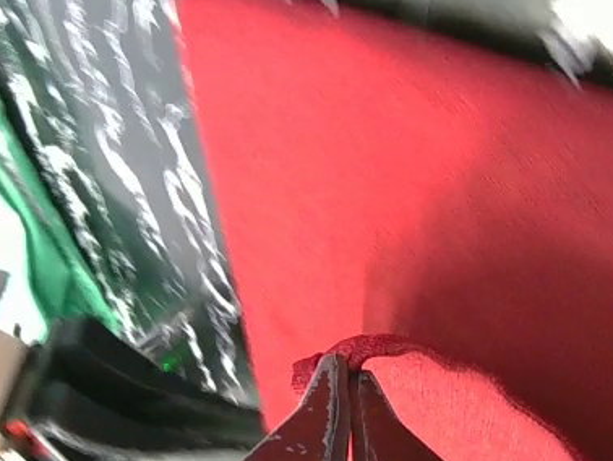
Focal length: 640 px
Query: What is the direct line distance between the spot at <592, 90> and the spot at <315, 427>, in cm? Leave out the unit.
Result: 8.4
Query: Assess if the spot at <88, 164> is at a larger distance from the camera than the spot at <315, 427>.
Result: Yes.
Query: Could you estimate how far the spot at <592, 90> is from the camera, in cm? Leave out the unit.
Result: 12.3
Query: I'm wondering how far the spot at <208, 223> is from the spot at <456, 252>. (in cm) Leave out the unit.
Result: 15.1
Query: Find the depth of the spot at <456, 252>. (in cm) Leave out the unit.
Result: 15.0
